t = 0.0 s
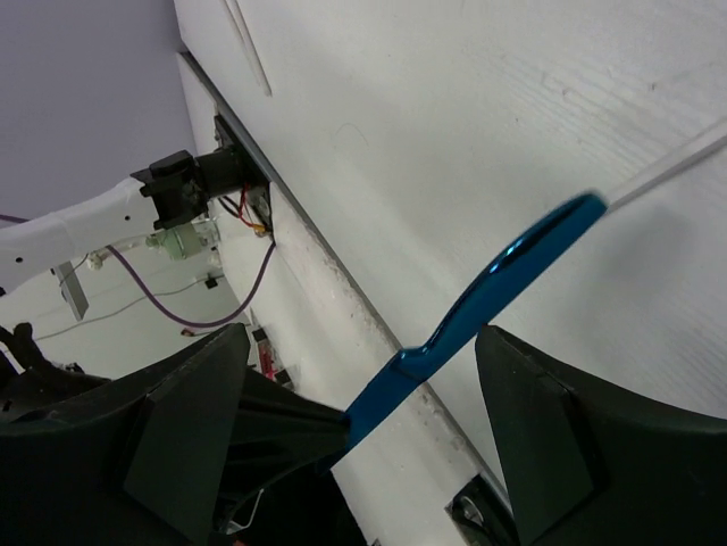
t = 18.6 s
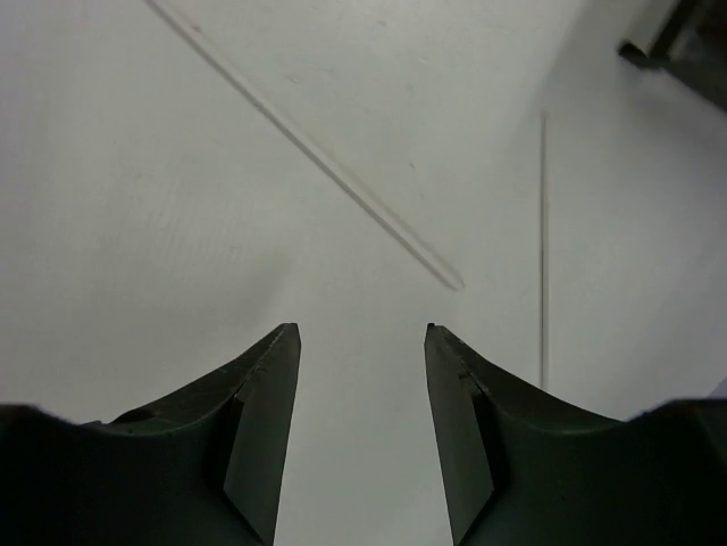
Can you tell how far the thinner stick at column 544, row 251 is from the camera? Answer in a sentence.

Measured from the camera, the thinner stick at column 544, row 251 is 27.1 cm away.

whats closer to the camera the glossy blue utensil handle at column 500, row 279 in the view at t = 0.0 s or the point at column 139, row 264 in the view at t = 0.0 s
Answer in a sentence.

From the camera's viewpoint, the closer of the glossy blue utensil handle at column 500, row 279 in the view at t = 0.0 s and the point at column 139, row 264 in the view at t = 0.0 s is the glossy blue utensil handle at column 500, row 279 in the view at t = 0.0 s.

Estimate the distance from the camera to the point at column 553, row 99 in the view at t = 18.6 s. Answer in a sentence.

The point at column 553, row 99 in the view at t = 18.6 s appears at a camera distance of 22.2 cm.

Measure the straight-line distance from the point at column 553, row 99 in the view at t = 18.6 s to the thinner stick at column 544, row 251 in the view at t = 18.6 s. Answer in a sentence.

Measured in 3D, the distance from the point at column 553, row 99 in the view at t = 18.6 s to the thinner stick at column 544, row 251 in the view at t = 18.6 s is 9.0 cm.

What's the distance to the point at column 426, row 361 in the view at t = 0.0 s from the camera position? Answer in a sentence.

The distance from the camera to the point at column 426, row 361 in the view at t = 0.0 s is 18.5 cm.

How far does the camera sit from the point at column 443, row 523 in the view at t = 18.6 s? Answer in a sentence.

The camera's distance to the point at column 443, row 523 in the view at t = 18.6 s comes out to 39.8 cm.

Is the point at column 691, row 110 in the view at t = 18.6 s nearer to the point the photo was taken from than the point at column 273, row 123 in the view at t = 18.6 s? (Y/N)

N

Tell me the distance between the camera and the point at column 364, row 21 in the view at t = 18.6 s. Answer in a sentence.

Measured from the camera, the point at column 364, row 21 in the view at t = 18.6 s is 17.9 cm away.

